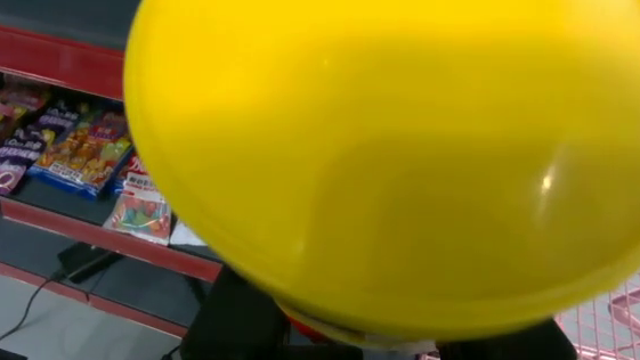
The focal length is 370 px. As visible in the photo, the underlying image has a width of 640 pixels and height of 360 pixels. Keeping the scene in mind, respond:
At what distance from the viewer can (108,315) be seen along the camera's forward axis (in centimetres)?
105.7

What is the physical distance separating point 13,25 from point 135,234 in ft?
1.37

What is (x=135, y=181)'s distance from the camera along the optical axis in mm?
692

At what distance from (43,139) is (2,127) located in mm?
96

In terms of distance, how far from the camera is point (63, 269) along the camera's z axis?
1020 millimetres

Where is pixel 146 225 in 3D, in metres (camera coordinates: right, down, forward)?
(-0.307, 0.080, 0.665)

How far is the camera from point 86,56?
306 millimetres

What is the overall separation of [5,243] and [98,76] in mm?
1062

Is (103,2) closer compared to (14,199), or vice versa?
(103,2)

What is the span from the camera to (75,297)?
1041 millimetres

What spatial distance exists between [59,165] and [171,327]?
1.664 feet

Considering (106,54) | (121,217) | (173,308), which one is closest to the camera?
(106,54)

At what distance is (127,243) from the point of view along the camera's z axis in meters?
0.67

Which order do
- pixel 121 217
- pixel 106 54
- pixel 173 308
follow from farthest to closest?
pixel 173 308 > pixel 121 217 > pixel 106 54

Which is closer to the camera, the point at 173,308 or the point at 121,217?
the point at 121,217

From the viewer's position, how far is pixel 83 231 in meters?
0.69

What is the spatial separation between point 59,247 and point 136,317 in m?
0.30

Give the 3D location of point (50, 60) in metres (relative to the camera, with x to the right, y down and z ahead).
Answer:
(-0.226, -0.100, 0.317)

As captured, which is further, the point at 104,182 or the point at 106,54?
the point at 104,182

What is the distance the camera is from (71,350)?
1.02 meters

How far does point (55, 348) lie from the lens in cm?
102.5

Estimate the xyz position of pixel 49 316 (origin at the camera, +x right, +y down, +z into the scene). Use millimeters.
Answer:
(-767, 388, 1063)

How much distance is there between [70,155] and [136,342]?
0.57m
